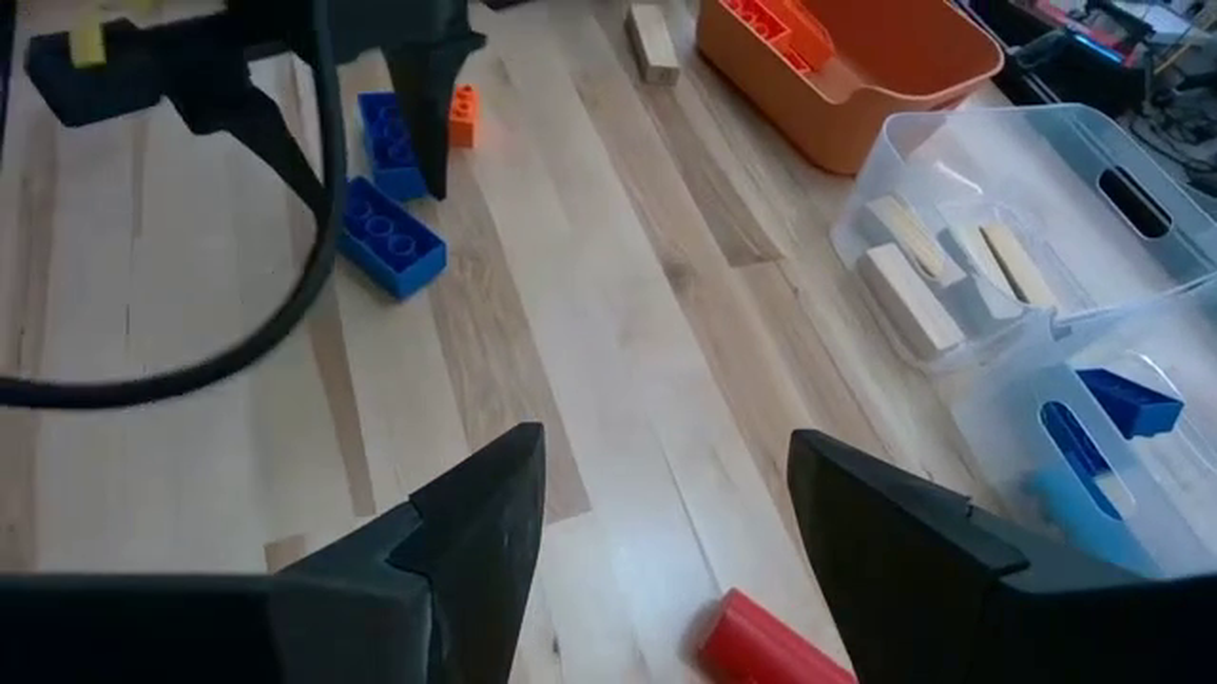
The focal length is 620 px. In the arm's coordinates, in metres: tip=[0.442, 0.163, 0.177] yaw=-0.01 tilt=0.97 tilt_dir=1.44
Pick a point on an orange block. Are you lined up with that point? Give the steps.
Orange block: at (466, 133)
Where the gripper would land, going straight down: (571, 629)
Offset right in the picture ≈ -0.079 m
Offset up in the picture ≈ 0.273 m
Picture right, in the arm's axes = (cos(yaw), sin(yaw)) = (cos(-0.01), sin(-0.01)) = (1.000, -0.010)
Picture up, in the arm's axes = (-sin(yaw), cos(yaw)) = (0.010, 1.000)
Move = offset right × picture right + offset up × picture up = -0.079 × (1.000, -0.010) + 0.273 × (0.010, 1.000) = (-0.076, 0.274) m
New position = tip + move = (0.442, 0.163) + (-0.076, 0.274) = (0.366, 0.437) m
Length of the move = √((-0.076)² + 0.274²) = 0.284 m
Lined up (within 0.02 m)? 0.284 ≥ 0.02, so no
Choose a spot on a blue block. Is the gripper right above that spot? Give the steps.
Blue block: at (390, 246)
Where the gripper would land, going straight down: (571, 629)
Offset right in the picture ≈ -0.102 m
Offset up in the picture ≈ 0.170 m
Picture right, in the arm's axes = (cos(yaw), sin(yaw)) = (cos(-0.01), sin(-0.01)) = (1.000, -0.010)
Picture up, in the arm's axes = (-sin(yaw), cos(yaw)) = (0.010, 1.000)
Move = offset right × picture right + offset up × picture up = -0.102 × (1.000, -0.010) + 0.170 × (0.010, 1.000) = (-0.100, 0.171) m
New position = tip + move = (0.442, 0.163) + (-0.100, 0.171) = (0.342, 0.334) m
Length of the move = √((-0.100)² + 0.171²) = 0.198 m
Lined up (within 0.02 m)? 0.198 ≥ 0.02, so no
